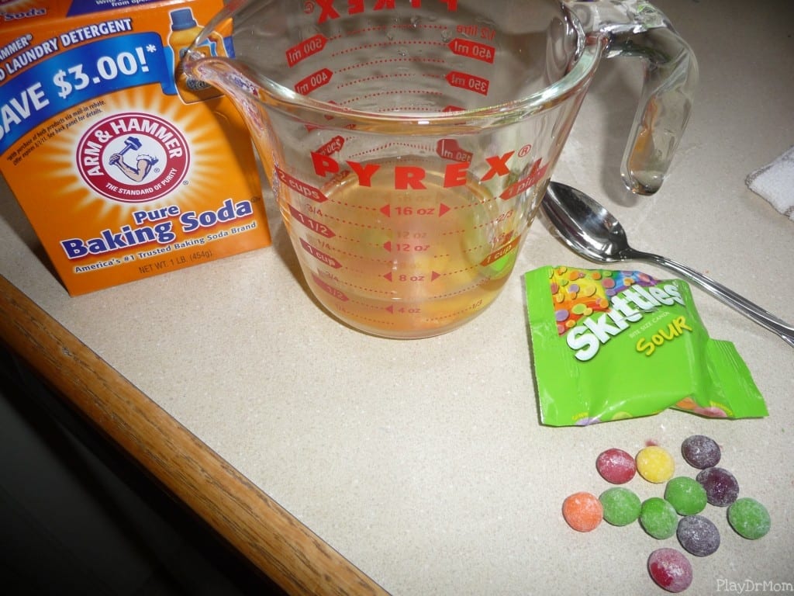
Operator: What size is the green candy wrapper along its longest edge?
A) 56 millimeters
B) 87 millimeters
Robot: B
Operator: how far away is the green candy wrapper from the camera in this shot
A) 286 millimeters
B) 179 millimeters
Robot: A
